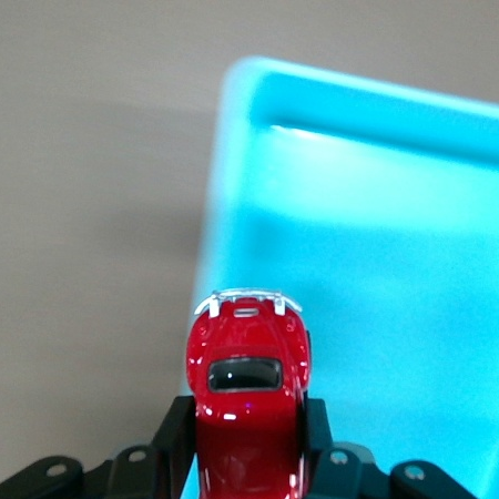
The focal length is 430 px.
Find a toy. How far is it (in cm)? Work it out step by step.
Position in the image: (248, 338)
Endpoints: (196, 410), (302, 410)
Size in the image = 302 − 196 = 106 px
True size ≈ 3.4 cm
Distance = focal length × true size / size in the image = 430 × 3.4 / 106 = 13.8 cm
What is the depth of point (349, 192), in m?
0.288
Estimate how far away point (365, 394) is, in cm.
32.2
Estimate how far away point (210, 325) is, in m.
0.155
